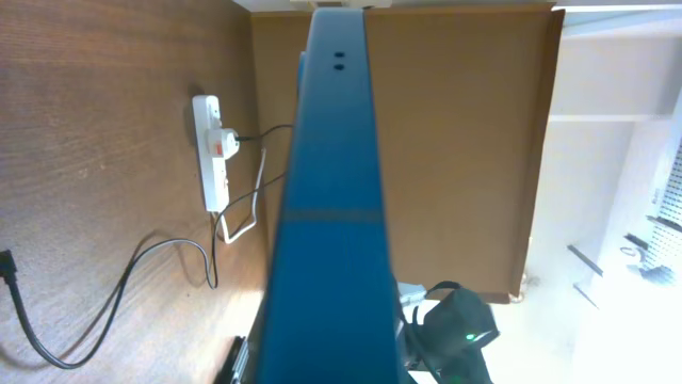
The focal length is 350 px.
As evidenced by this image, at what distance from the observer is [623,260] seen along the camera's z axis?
2.331 m

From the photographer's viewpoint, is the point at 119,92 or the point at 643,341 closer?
the point at 119,92

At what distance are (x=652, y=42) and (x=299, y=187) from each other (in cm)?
303.5

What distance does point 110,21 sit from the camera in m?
0.377

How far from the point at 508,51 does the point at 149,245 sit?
0.935 metres

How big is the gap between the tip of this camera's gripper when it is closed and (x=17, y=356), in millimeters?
330

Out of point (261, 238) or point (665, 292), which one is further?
point (665, 292)

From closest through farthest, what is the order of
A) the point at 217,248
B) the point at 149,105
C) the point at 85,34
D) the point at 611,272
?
1. the point at 85,34
2. the point at 149,105
3. the point at 217,248
4. the point at 611,272

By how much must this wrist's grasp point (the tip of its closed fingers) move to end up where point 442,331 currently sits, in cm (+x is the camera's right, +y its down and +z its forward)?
(11.7, 12.5, 29.9)

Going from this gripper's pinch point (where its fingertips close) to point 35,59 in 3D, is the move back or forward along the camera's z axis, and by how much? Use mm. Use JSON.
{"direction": "forward", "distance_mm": 195}

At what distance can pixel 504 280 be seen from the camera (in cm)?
107.3

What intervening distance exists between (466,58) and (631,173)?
2351mm

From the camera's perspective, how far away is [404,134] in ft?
3.166

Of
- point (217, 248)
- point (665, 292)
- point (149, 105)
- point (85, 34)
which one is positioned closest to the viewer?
point (85, 34)

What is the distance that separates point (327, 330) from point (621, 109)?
2.976 m

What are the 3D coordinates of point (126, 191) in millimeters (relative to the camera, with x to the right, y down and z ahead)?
(-254, -2, 406)

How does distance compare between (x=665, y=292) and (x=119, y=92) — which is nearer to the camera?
(x=119, y=92)

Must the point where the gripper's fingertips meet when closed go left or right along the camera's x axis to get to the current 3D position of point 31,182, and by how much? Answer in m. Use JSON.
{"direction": "left", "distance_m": 0.258}

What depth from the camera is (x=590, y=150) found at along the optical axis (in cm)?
251.1

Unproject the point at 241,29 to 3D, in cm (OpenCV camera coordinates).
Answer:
(-24.1, -39.3, 82.8)

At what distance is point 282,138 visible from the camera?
1.001 m

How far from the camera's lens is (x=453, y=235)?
104.2 cm

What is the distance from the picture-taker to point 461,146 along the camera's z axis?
3.167ft

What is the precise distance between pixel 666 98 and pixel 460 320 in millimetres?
2840

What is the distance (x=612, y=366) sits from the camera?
250.7 centimetres

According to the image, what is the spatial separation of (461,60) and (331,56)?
932 millimetres

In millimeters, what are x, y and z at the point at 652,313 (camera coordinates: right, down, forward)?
(1920, 741, 2113)
